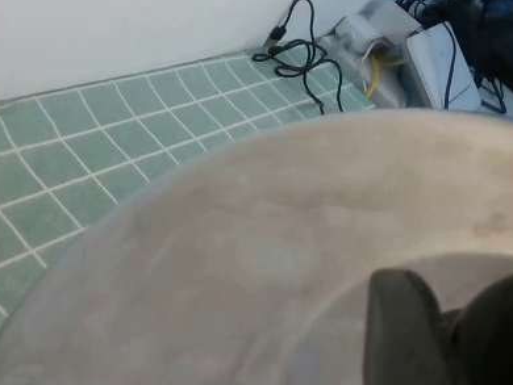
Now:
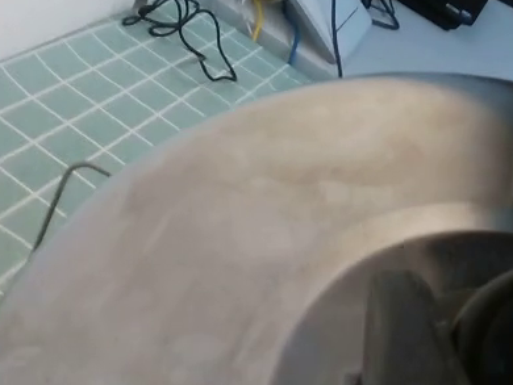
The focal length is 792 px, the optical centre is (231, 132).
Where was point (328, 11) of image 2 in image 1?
[443, 83]
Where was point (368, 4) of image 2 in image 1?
[479, 84]
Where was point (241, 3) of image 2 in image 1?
[361, 60]
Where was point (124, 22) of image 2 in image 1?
[254, 58]
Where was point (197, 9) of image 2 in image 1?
[322, 59]
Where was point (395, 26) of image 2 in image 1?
[502, 110]
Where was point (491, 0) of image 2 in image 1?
out of view
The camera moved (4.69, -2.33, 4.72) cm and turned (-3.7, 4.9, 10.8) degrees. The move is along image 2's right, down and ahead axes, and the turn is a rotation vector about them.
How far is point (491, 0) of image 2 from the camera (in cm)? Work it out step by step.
Same point in image 1: out of view, so can't triangulate
Depth by eye ≈ 194.2 cm
